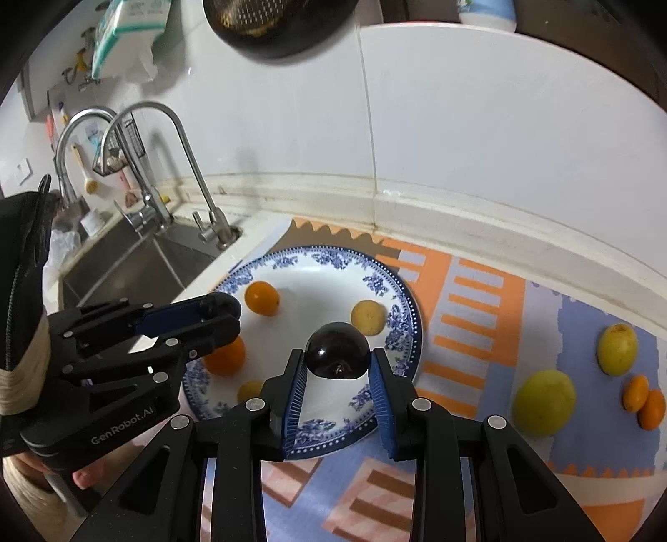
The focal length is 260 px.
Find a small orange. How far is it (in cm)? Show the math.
Location: (262, 298)
Endpoints: (257, 313), (267, 283)
Size in pixels = √((267 − 257)² + (313 − 283)²) = 32 px
Real size ≈ 3.0 cm
Depth = focal length × real size ÷ size in pixels = 260 × 3.0 ÷ 32 = 24.4 cm
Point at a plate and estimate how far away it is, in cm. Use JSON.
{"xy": [320, 283], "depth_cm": 25.8}
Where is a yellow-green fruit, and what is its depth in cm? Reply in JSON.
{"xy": [545, 401], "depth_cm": 11.1}
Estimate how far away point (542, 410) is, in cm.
11.0
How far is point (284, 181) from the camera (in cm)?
35.7
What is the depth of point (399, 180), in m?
0.27
